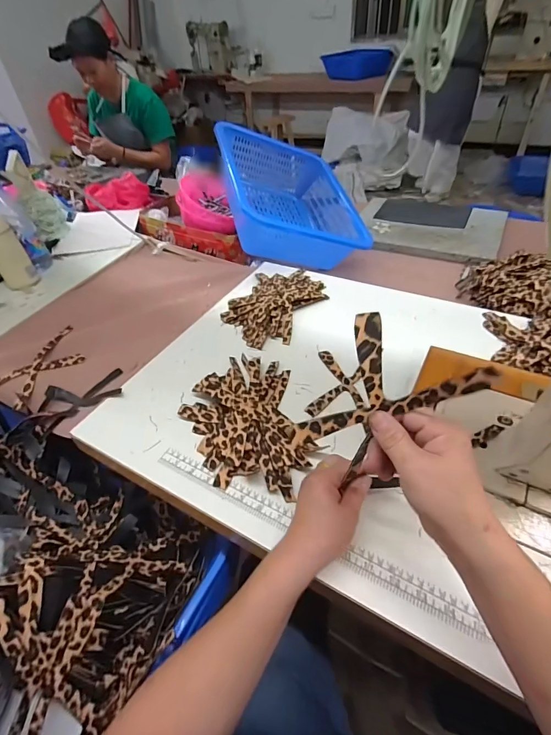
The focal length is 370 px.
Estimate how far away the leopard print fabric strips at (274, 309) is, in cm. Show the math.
Opposite edges: (309, 275), (245, 342)
Physical size ≈ 17.8 cm
Size in pixels = sqrt((309 - 245)^2 + (342 - 275)^2) = 93 px
Depth = focal length * physical size / size in pixels = 370 * 17.8 / 93 = 70.8 cm
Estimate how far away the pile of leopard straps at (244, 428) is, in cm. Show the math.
Opposite edges: (272, 362), (272, 493)
Physical size ≈ 17.7 cm
Size in pixels = 493 - 362 = 131 px
Depth = focal length * physical size / size in pixels = 370 * 17.7 / 131 = 50.0 cm
